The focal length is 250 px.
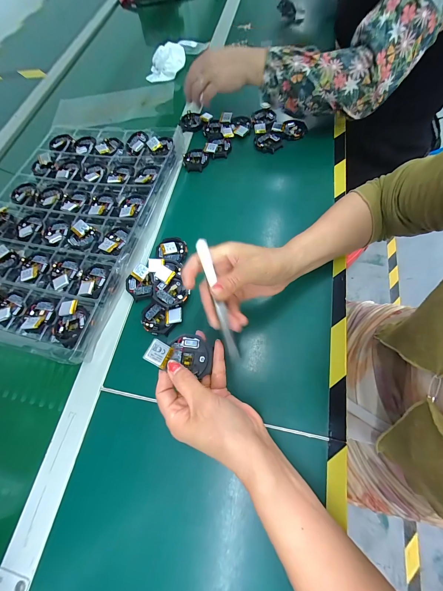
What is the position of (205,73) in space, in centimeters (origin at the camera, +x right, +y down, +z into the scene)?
(-2.9, -39.5, 44.0)

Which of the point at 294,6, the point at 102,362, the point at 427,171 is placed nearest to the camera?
the point at 427,171

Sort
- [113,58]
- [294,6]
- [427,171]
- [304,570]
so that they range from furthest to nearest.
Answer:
[113,58] > [294,6] > [427,171] > [304,570]

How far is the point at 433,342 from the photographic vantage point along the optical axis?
0.228 m

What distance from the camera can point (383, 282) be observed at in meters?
1.132

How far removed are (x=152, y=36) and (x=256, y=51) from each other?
0.795m

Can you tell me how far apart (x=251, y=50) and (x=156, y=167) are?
242 mm

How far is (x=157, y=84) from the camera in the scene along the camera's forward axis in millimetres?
607

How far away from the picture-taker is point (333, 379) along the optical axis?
11.78 inches

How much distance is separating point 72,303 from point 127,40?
113.6 cm

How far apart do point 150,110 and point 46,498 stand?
2.366 ft

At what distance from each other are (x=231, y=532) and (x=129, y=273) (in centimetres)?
34.3

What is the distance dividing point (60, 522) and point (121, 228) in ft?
1.239

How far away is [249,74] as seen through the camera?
1.369ft

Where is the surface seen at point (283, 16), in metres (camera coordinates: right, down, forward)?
(0.156, -0.699, 0.619)

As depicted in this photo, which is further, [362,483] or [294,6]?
[294,6]

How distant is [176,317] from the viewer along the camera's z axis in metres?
0.338

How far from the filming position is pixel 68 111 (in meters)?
0.577

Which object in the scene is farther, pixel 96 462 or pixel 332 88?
pixel 332 88

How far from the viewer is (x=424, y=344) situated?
239 mm

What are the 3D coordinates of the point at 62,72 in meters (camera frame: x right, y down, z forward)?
(-0.645, -0.906, 1.005)

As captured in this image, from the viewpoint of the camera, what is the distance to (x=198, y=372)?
10.12 inches
